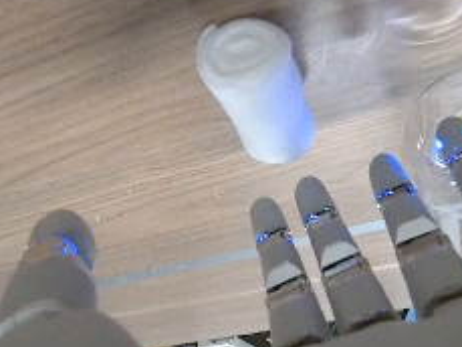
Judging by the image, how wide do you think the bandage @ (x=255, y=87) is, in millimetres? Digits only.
33
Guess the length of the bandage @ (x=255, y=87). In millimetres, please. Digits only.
57
